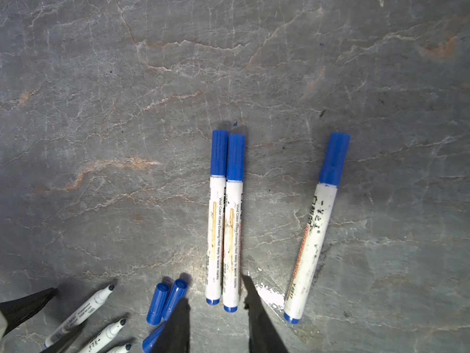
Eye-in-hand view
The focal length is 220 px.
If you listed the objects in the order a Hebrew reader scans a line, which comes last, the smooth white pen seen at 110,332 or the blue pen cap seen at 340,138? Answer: the smooth white pen
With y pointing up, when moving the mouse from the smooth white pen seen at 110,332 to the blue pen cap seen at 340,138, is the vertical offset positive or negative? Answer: positive
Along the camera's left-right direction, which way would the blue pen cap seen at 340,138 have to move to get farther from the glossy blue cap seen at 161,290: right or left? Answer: right
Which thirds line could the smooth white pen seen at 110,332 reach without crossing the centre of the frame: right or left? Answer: left
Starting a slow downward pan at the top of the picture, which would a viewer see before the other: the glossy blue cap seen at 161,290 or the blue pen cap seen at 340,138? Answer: the blue pen cap
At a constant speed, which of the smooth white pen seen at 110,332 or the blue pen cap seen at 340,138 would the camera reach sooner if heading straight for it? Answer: the blue pen cap
